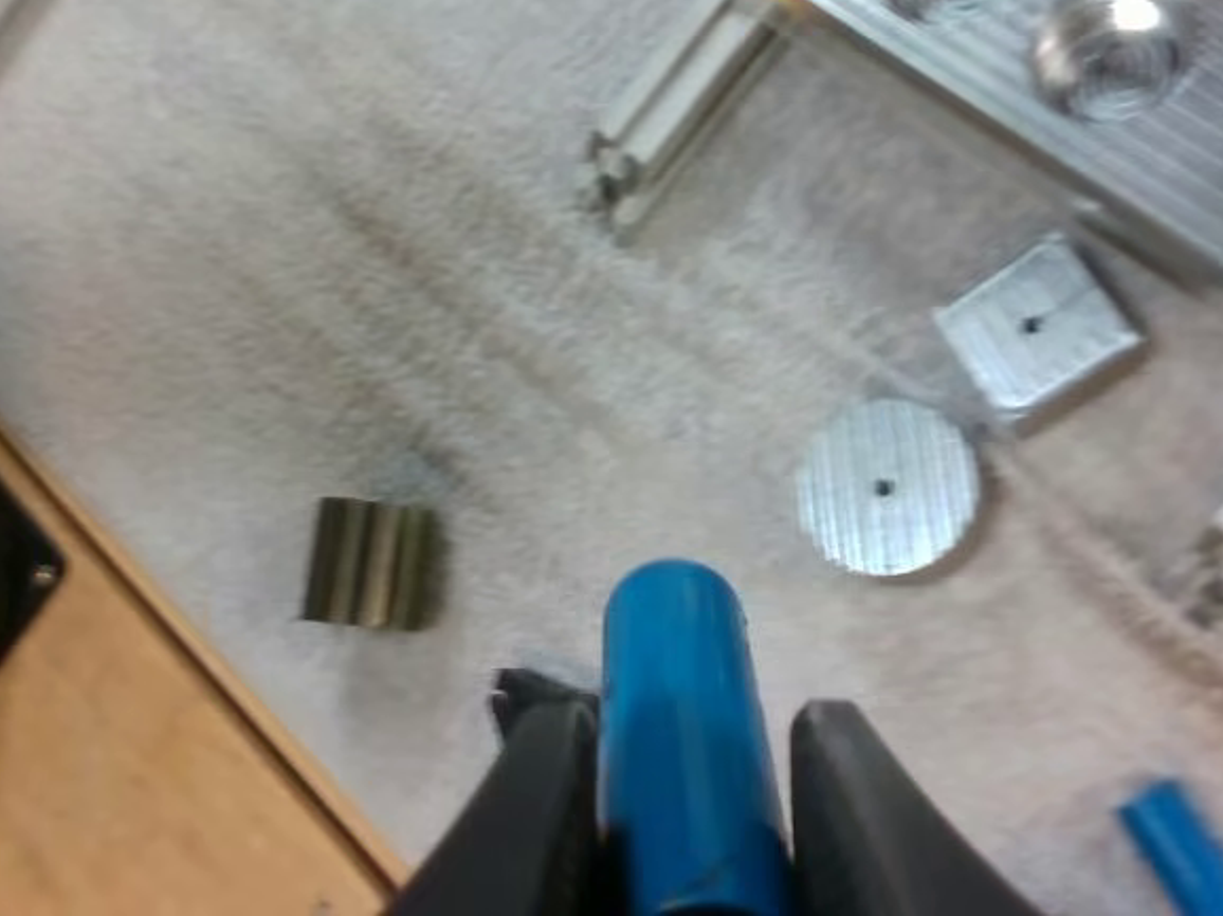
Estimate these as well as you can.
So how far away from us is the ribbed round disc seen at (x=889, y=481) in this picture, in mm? About 356 mm from the camera.
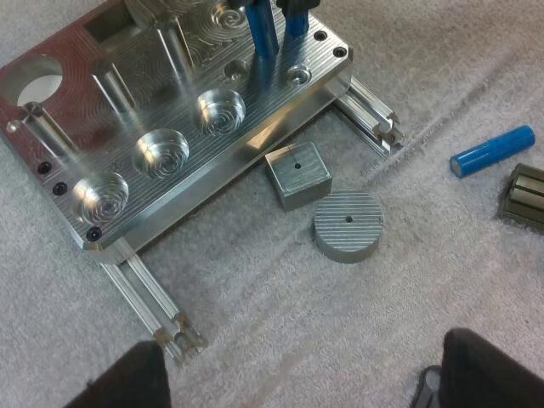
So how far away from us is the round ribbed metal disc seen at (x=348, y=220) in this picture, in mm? About 374 mm from the camera.
